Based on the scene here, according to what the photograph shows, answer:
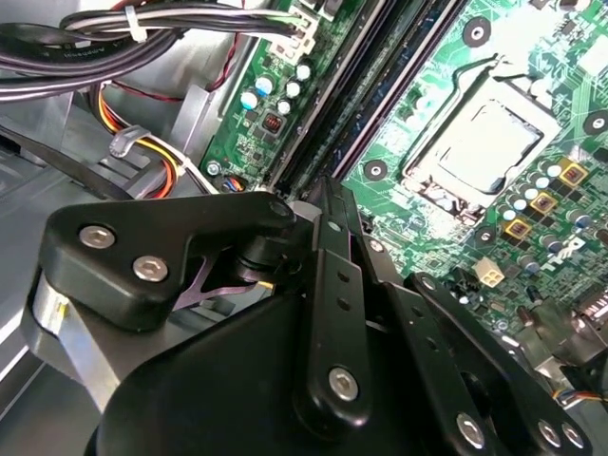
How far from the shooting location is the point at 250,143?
19.3cm

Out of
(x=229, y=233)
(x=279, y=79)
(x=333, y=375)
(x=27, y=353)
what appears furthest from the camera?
(x=279, y=79)

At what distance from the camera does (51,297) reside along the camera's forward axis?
0.07m

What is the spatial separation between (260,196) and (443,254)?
0.470 ft

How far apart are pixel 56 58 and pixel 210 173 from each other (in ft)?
0.30

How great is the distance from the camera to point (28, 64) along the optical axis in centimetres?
11.0

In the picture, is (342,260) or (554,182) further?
(554,182)

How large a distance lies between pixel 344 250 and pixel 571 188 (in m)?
0.16

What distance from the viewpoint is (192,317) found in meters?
0.27

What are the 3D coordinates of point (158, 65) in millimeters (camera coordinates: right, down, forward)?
(-74, -83, 192)

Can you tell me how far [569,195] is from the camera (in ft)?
0.65

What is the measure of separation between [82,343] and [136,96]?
16.4 centimetres

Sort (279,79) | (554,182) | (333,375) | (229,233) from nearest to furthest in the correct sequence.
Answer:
(333,375)
(229,233)
(279,79)
(554,182)

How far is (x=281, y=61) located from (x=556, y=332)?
213 mm

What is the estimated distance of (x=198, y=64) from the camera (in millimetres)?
189

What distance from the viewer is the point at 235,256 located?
11.0 cm

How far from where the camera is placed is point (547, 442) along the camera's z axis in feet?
0.24

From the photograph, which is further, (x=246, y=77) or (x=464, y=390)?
(x=246, y=77)

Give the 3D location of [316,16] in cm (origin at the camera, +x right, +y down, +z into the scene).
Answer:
(0.6, -8.3, 14.9)

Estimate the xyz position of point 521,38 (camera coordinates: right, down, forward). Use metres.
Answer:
(0.095, -0.081, 0.161)

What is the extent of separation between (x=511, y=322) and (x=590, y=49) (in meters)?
0.16

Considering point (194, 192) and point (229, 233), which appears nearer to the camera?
point (229, 233)

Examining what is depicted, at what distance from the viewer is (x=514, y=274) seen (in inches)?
8.56
